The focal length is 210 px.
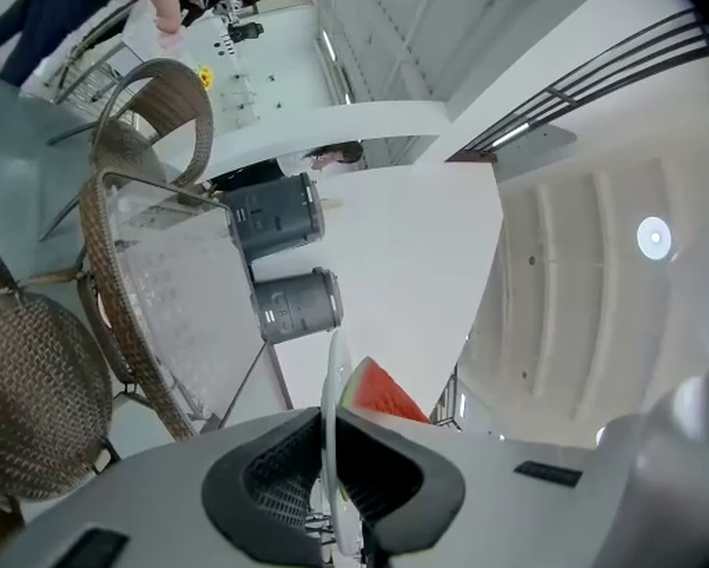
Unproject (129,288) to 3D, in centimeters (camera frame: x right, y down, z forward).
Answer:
(-36.6, -0.4, 22.7)

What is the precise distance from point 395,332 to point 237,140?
100.52 inches

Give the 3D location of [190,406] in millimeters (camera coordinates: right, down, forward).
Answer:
(-314, 235, 284)

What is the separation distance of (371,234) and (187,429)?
234.2 cm

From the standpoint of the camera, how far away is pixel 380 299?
248.3cm

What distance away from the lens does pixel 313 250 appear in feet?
7.541

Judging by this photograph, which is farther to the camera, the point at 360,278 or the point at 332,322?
the point at 360,278

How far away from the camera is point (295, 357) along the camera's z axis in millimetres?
2236

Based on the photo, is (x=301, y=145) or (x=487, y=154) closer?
(x=301, y=145)

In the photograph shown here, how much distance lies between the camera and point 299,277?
66.96 inches

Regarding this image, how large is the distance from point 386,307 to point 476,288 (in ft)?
4.347

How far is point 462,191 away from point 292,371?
309.7 cm

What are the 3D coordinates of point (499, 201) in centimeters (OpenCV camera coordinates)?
(205.9, -119.3, 264.8)

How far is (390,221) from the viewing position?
2.409 m

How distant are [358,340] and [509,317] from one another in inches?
205.89

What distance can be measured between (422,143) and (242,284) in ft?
7.599

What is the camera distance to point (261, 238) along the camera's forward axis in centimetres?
152.4

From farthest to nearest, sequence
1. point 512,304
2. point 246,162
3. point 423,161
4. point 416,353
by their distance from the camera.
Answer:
point 512,304 > point 416,353 > point 423,161 > point 246,162

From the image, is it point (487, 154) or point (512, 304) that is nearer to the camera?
point (487, 154)

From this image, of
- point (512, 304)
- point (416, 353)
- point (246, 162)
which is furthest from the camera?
point (512, 304)

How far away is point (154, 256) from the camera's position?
0.308 meters

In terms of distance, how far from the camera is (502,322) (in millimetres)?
5597

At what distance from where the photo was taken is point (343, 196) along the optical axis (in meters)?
2.293
